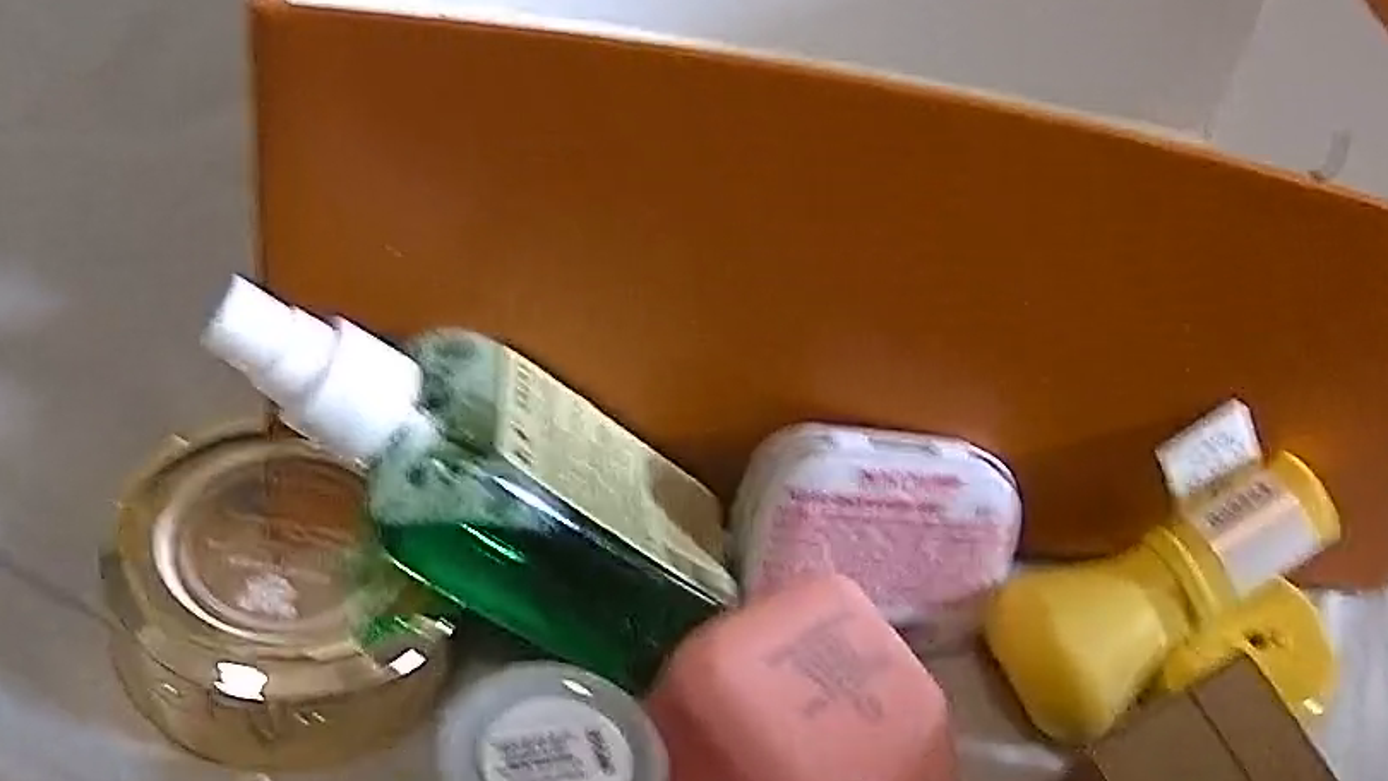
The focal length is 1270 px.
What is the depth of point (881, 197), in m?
0.205
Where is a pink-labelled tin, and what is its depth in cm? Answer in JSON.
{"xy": [881, 511], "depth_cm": 23.6}
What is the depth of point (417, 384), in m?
0.213
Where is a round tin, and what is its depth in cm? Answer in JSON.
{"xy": [245, 590], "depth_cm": 21.6}
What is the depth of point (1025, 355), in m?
0.229
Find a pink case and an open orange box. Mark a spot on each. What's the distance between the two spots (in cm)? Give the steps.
Pink case: pixel (813, 711), depth ≈ 20.2 cm
Open orange box: pixel (813, 228), depth ≈ 21.1 cm
Offset across the image ≈ 8.0 cm
Depth offset = 21.1 - 20.2 = 0.9 cm
Distance = sqrt(offset across the image^2 + depth offset^2) = sqrt(8.0^2 + 0.9^2) = 8.1 cm
